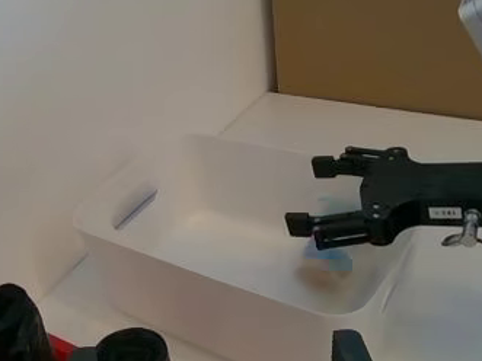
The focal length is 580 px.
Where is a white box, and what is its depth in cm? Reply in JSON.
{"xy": [194, 251], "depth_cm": 66.5}
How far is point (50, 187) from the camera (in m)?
0.618
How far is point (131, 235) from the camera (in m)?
0.637
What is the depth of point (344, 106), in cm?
89.8
